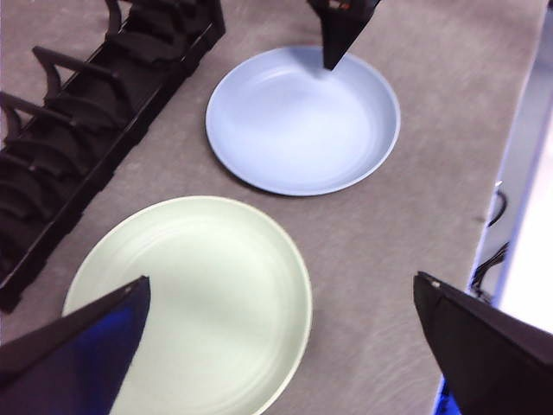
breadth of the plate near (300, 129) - 20.4 centimeters.
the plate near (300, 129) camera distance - 42.9 centimeters.
